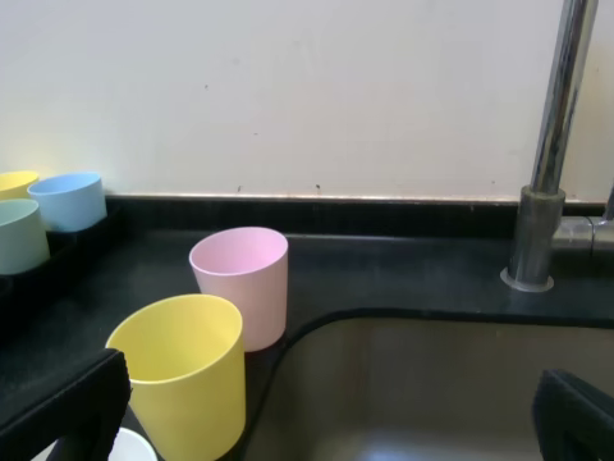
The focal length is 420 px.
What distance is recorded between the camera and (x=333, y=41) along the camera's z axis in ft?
1.42

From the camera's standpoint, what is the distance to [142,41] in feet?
1.54

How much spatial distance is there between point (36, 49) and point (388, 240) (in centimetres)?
46.2

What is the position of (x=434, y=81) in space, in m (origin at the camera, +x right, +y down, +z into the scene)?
(0.133, -0.155, 0.430)

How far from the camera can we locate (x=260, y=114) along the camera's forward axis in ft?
1.57

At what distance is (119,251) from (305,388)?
303 millimetres

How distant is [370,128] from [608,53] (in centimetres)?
24.7

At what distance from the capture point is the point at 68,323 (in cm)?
40.1

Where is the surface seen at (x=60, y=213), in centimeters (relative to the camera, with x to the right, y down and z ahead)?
(-27.4, -1.9, 48.2)

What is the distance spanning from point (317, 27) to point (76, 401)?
429mm

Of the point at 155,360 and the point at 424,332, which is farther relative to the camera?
the point at 424,332

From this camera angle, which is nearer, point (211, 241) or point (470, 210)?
point (211, 241)

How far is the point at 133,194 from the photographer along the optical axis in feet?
1.81

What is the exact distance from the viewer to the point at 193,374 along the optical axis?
21.0cm

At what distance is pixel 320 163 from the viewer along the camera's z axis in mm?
487

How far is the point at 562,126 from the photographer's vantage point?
33.9cm

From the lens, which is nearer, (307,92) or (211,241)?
(211,241)
